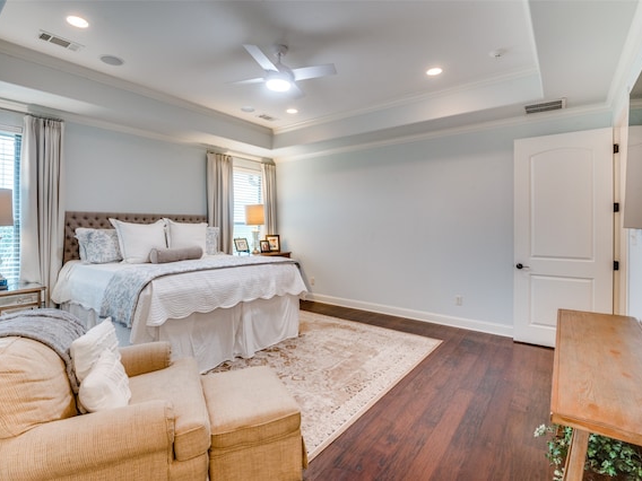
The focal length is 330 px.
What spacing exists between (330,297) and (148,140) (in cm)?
357

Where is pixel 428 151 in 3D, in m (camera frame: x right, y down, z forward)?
(1.44, -1.19, 4.43)

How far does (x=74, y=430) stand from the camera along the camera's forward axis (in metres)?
1.09

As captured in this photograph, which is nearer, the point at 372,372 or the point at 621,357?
the point at 621,357

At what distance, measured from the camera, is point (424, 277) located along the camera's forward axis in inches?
178

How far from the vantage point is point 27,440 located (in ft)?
3.37

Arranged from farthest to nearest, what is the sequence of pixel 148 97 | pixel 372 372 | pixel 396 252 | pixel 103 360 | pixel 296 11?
1. pixel 396 252
2. pixel 148 97
3. pixel 372 372
4. pixel 296 11
5. pixel 103 360

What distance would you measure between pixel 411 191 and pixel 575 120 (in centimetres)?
187

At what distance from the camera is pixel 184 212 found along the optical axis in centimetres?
485

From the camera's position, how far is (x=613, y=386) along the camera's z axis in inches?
46.2

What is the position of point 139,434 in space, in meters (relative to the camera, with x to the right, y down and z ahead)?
(-0.64, 0.69, 1.15)

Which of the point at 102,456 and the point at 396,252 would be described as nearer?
the point at 102,456

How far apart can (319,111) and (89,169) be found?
2.92 metres

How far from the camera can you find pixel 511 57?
299 centimetres

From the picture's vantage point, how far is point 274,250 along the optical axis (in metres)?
5.84

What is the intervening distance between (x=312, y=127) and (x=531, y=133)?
2.75 metres

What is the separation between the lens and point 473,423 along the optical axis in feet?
7.24

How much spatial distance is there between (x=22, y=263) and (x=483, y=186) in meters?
5.16

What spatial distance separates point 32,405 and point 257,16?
2.63 m

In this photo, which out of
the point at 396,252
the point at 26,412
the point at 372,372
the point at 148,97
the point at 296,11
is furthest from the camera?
the point at 396,252

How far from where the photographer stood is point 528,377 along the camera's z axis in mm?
2857

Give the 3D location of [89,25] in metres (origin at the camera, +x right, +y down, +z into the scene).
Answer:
(-1.78, -1.66, 2.49)

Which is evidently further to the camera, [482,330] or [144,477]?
[482,330]
